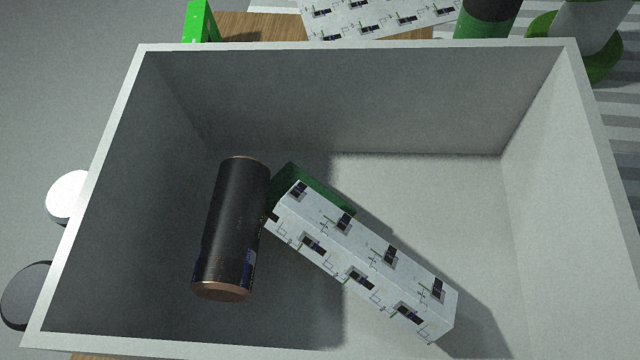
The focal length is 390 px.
the depth at the can at (x=232, y=231) (m)? Leave out the unit.
=> 0.346
Need depth of the spot at (x=403, y=346) from the camera. [m] Leave out the unit.
=> 0.376
Depth of the box at (x=364, y=263) from the viewer (m)? Leave out the unit.
=> 0.338
